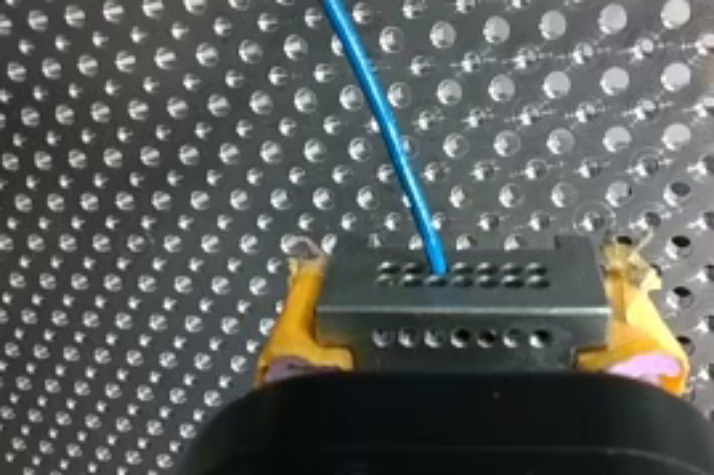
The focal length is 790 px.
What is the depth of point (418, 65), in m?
0.295
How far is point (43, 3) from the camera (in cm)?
33.4
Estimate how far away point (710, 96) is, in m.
0.266
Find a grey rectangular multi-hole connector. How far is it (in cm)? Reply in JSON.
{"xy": [510, 314], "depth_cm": 11.6}
